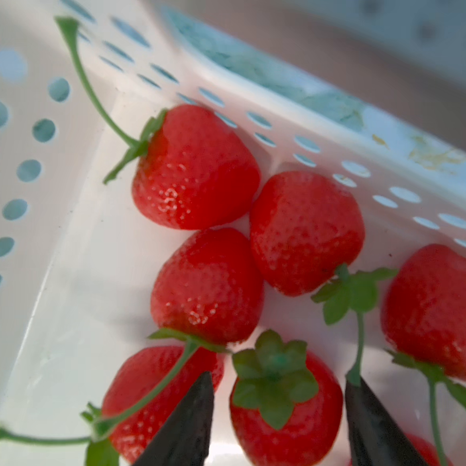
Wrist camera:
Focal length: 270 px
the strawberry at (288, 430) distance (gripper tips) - 0.6 in
